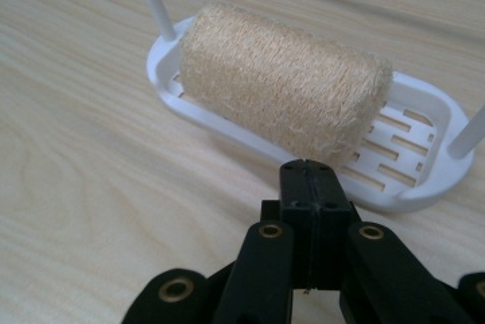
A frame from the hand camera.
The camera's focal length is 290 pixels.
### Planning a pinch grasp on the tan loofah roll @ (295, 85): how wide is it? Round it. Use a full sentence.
Edge to edge, the tan loofah roll @ (295, 85) spans 4 centimeters.

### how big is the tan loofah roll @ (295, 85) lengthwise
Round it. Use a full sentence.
A ruler laid along the tan loofah roll @ (295, 85) would read about 8 centimeters.

